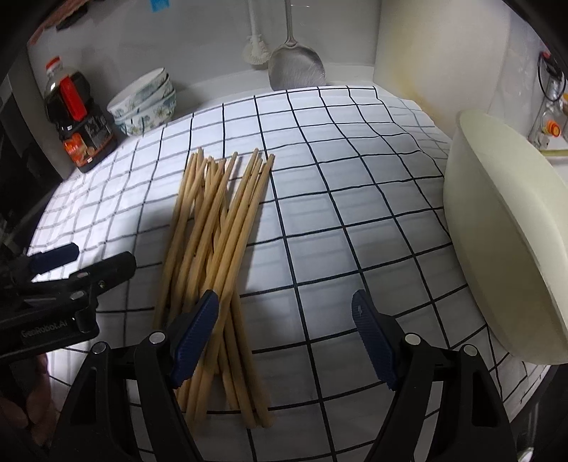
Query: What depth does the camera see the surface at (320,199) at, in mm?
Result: Around 184 mm.
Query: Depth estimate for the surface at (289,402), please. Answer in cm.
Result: Approximately 10.6 cm.
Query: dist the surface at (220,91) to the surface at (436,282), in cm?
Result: Just about 45.1 cm.
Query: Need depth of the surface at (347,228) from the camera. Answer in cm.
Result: 16.8 cm or so.
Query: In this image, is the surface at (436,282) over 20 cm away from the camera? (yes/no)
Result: No.
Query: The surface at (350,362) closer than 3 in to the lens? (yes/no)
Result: No.
